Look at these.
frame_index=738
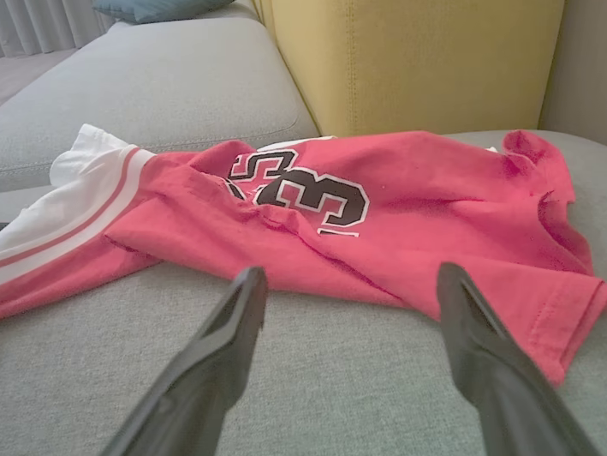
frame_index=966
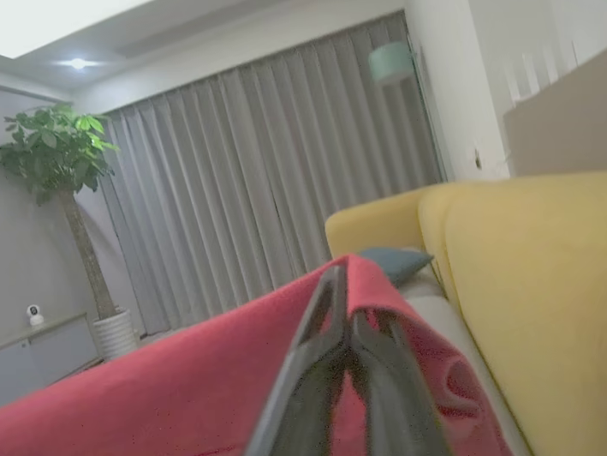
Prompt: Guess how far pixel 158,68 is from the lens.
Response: Roughly 384.1 cm from the viewpoint.

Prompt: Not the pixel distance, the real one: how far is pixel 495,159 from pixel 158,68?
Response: About 315.7 cm apart.

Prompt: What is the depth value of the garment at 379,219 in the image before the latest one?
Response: Looks like 29.1 cm.

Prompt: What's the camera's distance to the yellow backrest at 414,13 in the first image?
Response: Around 49.1 cm.

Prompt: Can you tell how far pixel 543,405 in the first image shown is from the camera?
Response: Around 6.4 cm.

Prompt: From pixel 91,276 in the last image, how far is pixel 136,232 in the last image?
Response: My estimate is 77.0 cm.

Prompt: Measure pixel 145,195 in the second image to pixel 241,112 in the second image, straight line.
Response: That's roughly 115.6 cm.

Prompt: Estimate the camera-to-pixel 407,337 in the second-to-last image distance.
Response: Pixel 407,337 in the second-to-last image sits about 21.1 cm away.

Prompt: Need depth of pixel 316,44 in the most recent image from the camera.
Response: It's roughly 360.7 cm from the lens.

